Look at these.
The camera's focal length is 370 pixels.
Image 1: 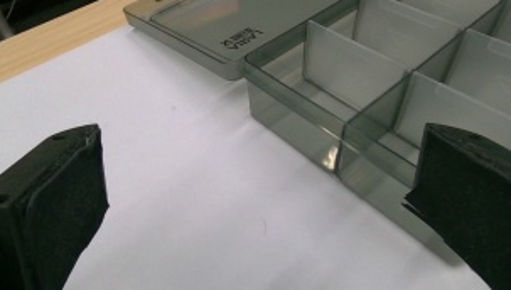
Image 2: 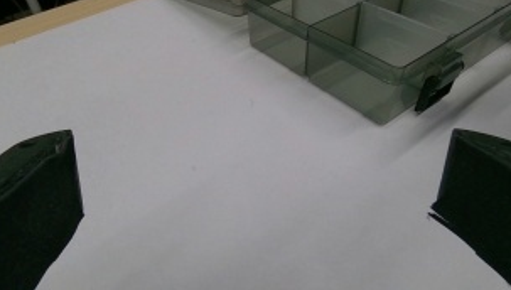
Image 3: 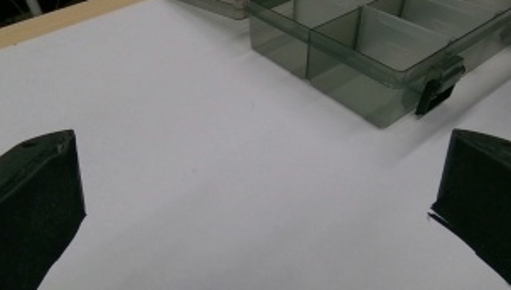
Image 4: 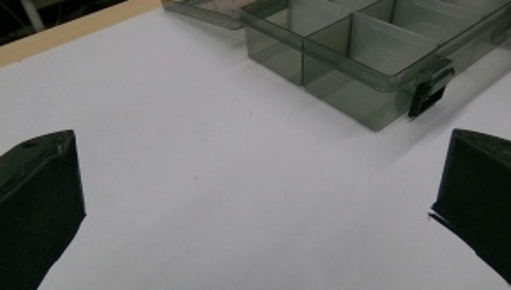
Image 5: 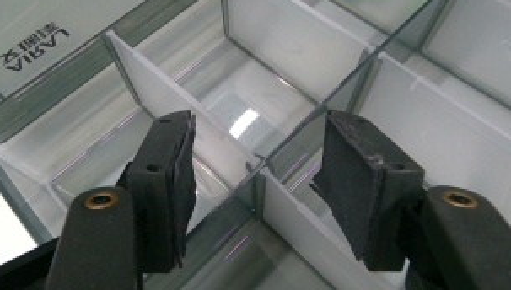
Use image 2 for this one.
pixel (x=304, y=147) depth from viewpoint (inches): 8
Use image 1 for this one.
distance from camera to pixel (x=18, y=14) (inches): 63
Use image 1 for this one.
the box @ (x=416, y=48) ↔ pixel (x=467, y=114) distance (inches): 3
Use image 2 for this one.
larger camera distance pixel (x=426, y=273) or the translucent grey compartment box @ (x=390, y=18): translucent grey compartment box @ (x=390, y=18)
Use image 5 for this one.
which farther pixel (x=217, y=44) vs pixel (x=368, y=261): pixel (x=217, y=44)
